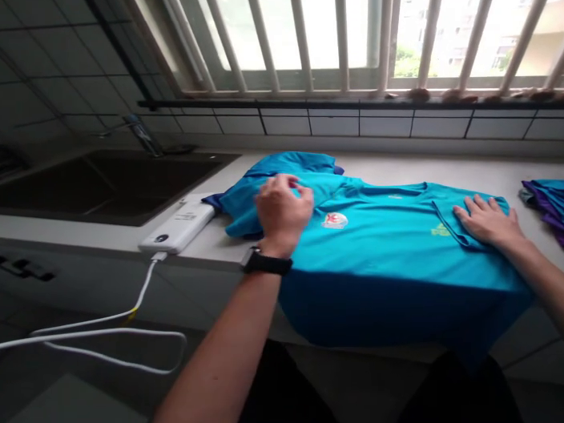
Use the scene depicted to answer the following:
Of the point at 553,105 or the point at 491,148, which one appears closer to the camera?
the point at 553,105

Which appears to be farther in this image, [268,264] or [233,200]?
[233,200]

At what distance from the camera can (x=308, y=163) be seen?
0.555m

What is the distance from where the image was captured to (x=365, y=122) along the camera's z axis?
0.656 m

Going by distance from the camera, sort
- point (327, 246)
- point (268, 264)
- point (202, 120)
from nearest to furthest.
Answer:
point (268, 264) < point (327, 246) < point (202, 120)

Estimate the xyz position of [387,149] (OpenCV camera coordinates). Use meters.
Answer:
(0.319, -0.252, 0.707)

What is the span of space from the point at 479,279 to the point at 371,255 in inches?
6.23

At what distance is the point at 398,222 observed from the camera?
438mm

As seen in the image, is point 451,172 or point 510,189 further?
point 451,172

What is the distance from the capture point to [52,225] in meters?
0.650

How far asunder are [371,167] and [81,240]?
2.169 ft

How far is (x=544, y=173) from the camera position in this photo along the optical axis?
0.472 meters

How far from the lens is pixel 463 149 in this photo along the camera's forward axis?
616 millimetres

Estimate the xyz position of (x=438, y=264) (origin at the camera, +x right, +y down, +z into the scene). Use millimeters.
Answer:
(234, 109, 351)

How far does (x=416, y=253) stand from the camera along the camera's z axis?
0.376 meters

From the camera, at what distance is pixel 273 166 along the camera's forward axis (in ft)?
1.832

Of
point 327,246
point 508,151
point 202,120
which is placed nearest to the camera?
point 327,246

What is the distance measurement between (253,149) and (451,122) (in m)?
0.606

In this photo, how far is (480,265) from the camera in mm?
332

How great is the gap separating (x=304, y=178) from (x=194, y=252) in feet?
0.836

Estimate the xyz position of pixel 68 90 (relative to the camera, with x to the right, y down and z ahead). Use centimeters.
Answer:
(-66.0, -51.7, 93.9)

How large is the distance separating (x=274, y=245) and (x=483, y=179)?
525 mm

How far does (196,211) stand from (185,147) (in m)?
0.470
